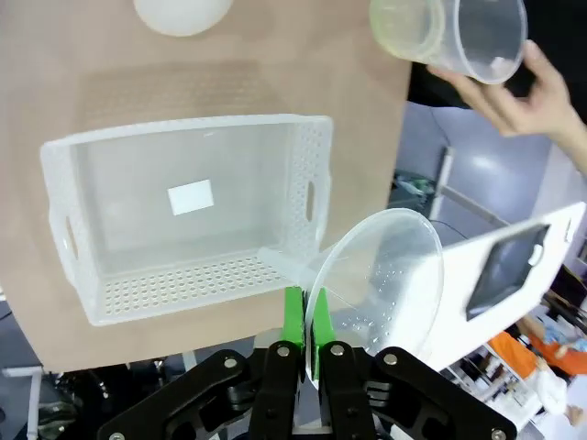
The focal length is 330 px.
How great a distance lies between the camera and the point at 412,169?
1.828 meters

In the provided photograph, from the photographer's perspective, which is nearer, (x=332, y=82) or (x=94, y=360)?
(x=332, y=82)

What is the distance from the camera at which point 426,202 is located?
6.639 ft

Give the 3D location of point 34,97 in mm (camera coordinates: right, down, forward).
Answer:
(-274, -135, 251)

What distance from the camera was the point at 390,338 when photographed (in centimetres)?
18.8

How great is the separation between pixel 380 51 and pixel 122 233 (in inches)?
15.96

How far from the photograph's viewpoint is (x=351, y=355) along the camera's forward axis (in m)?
0.101

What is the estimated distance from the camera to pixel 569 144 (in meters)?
0.263

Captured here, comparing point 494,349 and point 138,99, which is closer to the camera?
point 138,99

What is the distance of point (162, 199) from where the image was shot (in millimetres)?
371

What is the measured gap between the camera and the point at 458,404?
0.077m

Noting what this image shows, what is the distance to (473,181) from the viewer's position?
2173 millimetres

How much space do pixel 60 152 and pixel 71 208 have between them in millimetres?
68

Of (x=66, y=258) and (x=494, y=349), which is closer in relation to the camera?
(x=66, y=258)

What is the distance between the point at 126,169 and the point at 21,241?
169 mm

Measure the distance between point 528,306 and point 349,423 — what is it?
1652 millimetres

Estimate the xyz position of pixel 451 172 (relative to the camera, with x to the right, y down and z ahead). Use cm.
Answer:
(103.1, -35.5, 201.3)
